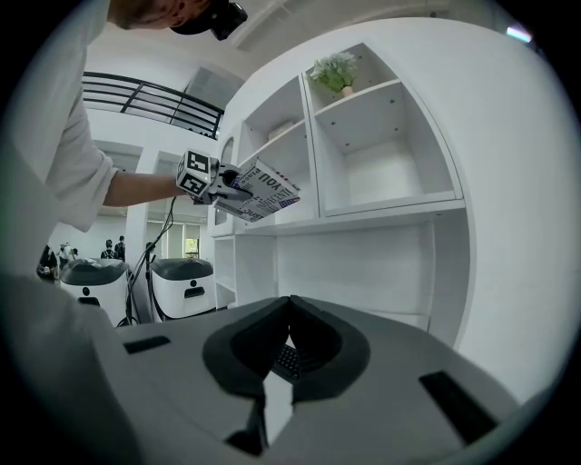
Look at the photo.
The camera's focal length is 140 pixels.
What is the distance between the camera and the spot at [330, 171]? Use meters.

0.358

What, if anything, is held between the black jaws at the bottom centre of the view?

Nothing, as far as can be seen

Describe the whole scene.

A person in white leans in from the left, using a hand-held device to hold a printed book or magazine near a white shelving unit. The shelves are mostly empty, with a potted plant bearing pale flowers near the top. Black gripper jaws are in the foreground, and white machines with dark tops and a black railing are in the background.

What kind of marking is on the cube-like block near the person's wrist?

Black-and-white square marker patterns

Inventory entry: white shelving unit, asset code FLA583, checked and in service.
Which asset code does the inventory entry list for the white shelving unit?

FLA583

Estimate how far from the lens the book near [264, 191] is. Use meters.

0.359

